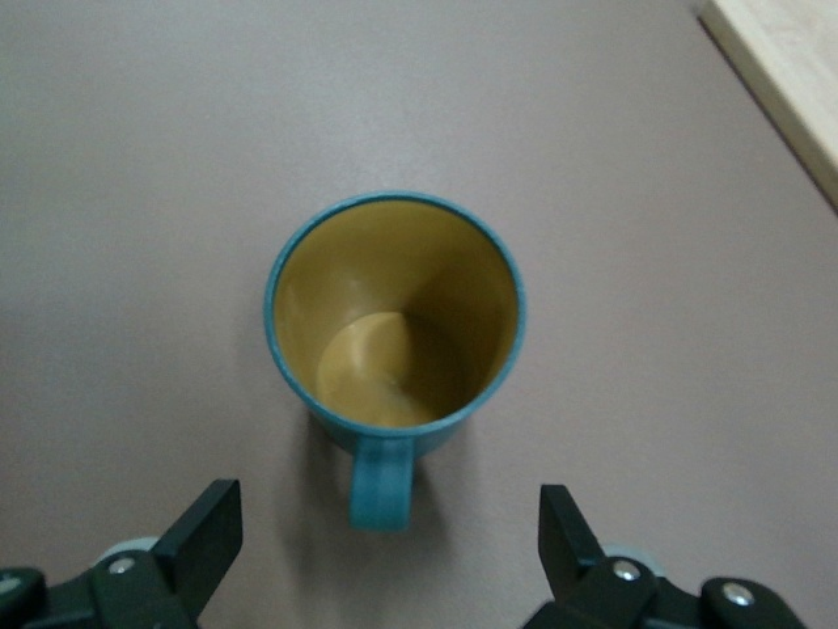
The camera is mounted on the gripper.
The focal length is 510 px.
The distance between the lens and the cup @ <394, 295> is 0.24 m.
